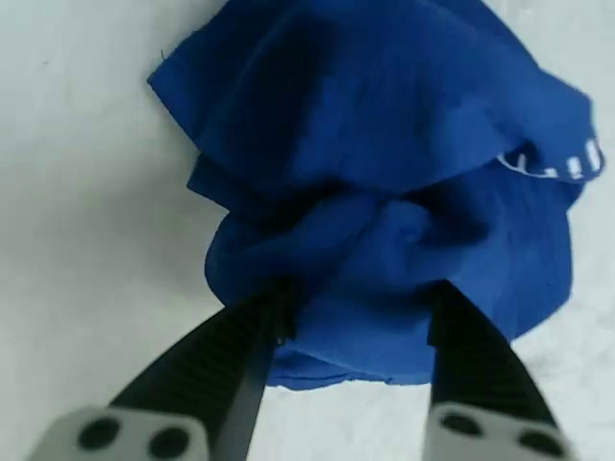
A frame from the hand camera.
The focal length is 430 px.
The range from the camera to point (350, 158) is 14 centimetres.
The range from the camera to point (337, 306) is 13 centimetres.
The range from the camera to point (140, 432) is 7 centimetres.
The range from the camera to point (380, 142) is 14 centimetres.
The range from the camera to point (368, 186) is 14 centimetres.
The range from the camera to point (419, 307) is 13 centimetres.
